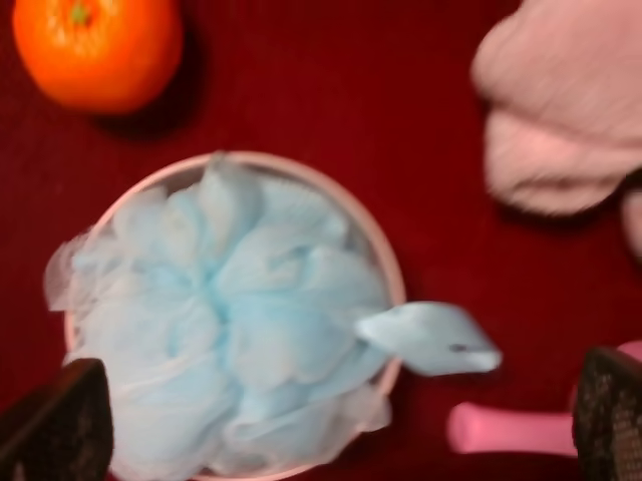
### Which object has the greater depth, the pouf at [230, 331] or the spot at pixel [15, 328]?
The spot at pixel [15, 328]

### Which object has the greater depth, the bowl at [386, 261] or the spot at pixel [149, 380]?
The bowl at [386, 261]

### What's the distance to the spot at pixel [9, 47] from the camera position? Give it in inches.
12.7 inches

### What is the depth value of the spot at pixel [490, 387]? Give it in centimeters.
34.8 centimeters

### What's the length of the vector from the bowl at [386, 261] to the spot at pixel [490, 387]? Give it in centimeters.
12.2 centimeters

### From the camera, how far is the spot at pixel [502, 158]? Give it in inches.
11.5 inches

